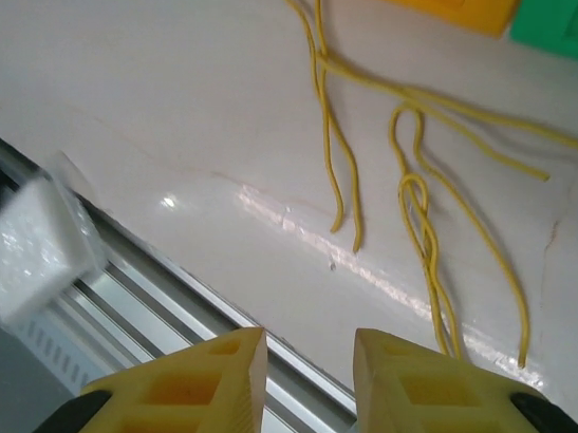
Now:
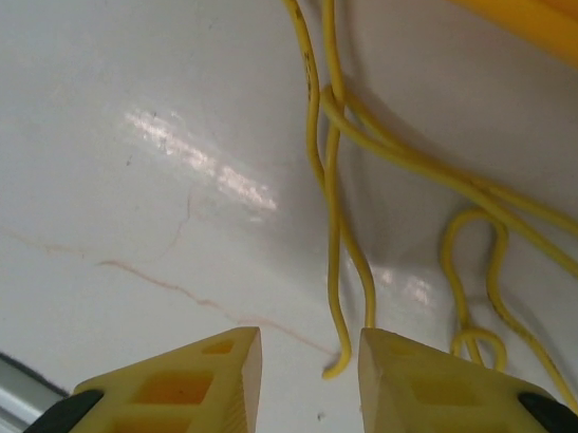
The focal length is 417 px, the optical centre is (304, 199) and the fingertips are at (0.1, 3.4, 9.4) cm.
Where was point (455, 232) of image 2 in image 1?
[396, 121]
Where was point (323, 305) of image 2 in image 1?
[328, 182]
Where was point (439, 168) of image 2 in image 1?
[381, 83]
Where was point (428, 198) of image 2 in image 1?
[379, 102]
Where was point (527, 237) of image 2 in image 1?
[436, 117]
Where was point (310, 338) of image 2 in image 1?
[322, 207]
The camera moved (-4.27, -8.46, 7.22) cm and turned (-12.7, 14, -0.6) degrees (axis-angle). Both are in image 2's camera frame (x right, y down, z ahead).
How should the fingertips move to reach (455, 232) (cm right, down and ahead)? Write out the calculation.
In image 1: (396, 121)
Lens distortion: small
Without the rotation = (396, 121) rotated by (12.7, -14, 0.6) degrees = (296, 23)
Disparity in y = 23 - 232 = -209 px
Pixels from centre = 23 - 199 = -176 px
Depth = (focal length · move down - pixels from centre · move ahead) / disparity = (417 · (-8.46) - (-176) · 7.22) / (-209) = (-3527.82 - (-1270.72)) / (-209) = -2257.1 / (-209) = 10.8 cm
Right of the camera = (x - centre x) · depth / focal length = (455 - 304) · 10.8 / 417 = 3.9 cm
Down from the camera = (y - centre y) · depth / focal length = (232 - 199) · 10.8 / 417 = 0.9 cm
Offset = (right, down, depth) - fingertips = (3.9, 0.9, 10.8) - (0.1, 3.4, 9.4) = (3.8, -2.5, 1.4) cm
Is that point where the fingertips would close? no
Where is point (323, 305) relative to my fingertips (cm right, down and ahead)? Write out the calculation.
In image 1: (328, 182)
Lens distortion: small
Without the rotation = (328, 182) rotated by (12.7, -14, 0.6) degrees = (224, 85)
Disparity in y = 85 - 305 = -220 px
Pixels from centre = 85 - 199 = -114 px
Depth = (focal length · move down - pixels from centre · move ahead) / disparity = (417 · (-8.46) - (-114) · 7.22) / (-220) = (-3527.82 - (-823.08)) / (-220) = -2704.74 / (-220) = 12.3 cm
Right of the camera = (x - centre x) · depth / focal length = (323 - 304) · 12.3 / 417 = 0.6 cm
Down from the camera = (y - centre y) · depth / focal length = (305 - 199) · 12.3 / 417 = 3.1 cm
Offset = (right, down, depth) - fingertips = (0.6, 3.1, 12.3) - (0.1, 3.4, 9.4) = (0.5, -0.3, 2.9) cm
Is that point where the fingertips would close? no
